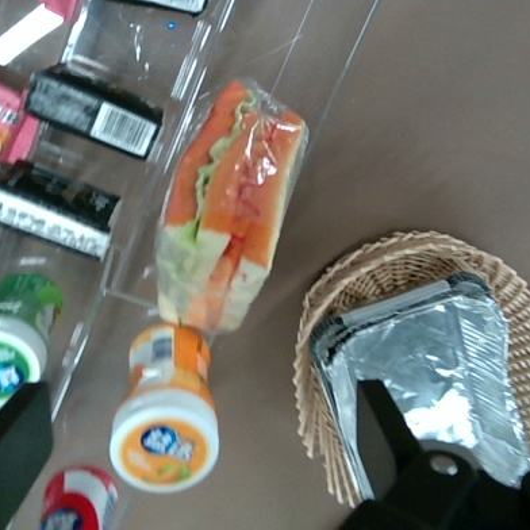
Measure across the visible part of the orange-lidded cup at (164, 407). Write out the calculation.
True size ≈ 4.8 cm
Edge pixels: (122, 402), (215, 415)
Size in pixels = √((215 − 122)² + (415 − 402)²) = 94 px
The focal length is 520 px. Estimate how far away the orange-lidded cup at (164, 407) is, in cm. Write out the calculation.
Distance from the camera = focal length × true size ÷ size in pixels = 520 × 4.8 ÷ 94 = 26.6 cm
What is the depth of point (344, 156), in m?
0.46
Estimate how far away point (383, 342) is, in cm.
47.4
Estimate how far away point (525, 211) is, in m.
0.49
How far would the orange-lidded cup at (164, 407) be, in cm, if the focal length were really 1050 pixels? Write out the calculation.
Distance from the camera = focal length × true size ÷ size in pixels = 1050 × 4.8 ÷ 94 = 53.6 cm
